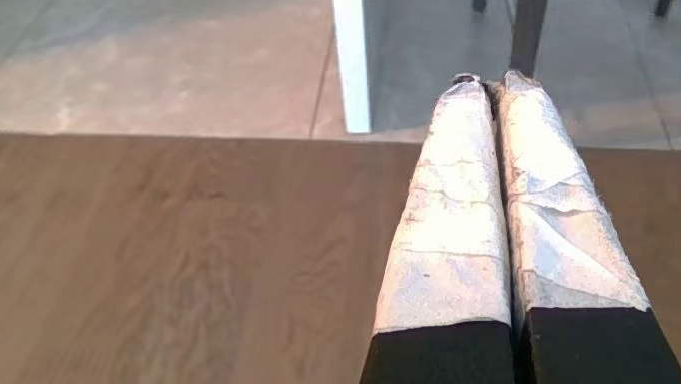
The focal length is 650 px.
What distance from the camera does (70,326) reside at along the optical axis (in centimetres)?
89.7

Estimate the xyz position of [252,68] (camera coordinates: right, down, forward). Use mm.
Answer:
(-155, -226, 1201)

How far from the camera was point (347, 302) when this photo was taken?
0.877 m

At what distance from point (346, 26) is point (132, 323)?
0.482m

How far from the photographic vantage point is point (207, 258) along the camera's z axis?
0.942 m

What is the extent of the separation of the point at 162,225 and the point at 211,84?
306mm

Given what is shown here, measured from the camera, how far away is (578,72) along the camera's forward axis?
1.144m

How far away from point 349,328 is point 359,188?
229 mm

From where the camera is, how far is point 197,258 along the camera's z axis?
3.096ft

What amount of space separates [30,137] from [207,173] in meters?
0.315

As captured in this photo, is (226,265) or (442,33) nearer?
(226,265)

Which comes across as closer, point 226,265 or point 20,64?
point 226,265

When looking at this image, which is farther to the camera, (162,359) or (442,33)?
(442,33)

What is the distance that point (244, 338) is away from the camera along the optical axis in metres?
0.860

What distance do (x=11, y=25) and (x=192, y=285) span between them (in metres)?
0.769

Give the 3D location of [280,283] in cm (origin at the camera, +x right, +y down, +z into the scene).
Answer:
(-7.5, 12.0, 90.4)

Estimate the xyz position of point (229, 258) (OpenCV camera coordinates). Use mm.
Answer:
(-148, 89, 938)

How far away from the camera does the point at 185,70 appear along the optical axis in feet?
3.978

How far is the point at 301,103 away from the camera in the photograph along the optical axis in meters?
1.128

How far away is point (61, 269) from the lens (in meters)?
0.954

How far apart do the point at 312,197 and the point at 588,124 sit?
477mm
